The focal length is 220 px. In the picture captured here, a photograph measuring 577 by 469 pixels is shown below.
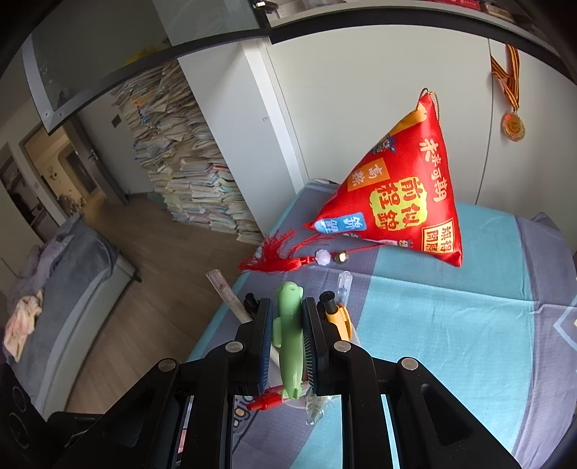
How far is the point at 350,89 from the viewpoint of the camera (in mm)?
405

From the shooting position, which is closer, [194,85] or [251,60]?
[251,60]

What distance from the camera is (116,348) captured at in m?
0.911

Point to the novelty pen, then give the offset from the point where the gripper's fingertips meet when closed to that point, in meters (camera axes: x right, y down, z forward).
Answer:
[288,339], offset (0.000, 0.013, -0.018)

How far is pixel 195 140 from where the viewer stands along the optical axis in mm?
774

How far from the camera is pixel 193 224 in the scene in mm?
1438

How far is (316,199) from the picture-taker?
1.314ft

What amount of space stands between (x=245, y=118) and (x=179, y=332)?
3.049 feet

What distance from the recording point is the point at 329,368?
0.236 feet

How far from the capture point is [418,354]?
187 mm

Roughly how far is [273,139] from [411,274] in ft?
1.583

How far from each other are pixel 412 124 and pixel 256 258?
0.281 meters

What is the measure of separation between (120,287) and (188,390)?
4.820 ft

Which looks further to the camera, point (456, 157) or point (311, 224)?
point (456, 157)

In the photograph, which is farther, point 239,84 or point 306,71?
point 239,84

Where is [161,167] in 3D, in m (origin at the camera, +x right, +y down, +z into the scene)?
(-0.745, -0.469, 1.111)

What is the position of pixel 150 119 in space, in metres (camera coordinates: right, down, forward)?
(-0.670, -0.626, 0.817)

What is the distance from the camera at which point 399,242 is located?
0.243 m

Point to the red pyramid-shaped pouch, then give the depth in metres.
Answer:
(396, 201), 0.207 metres
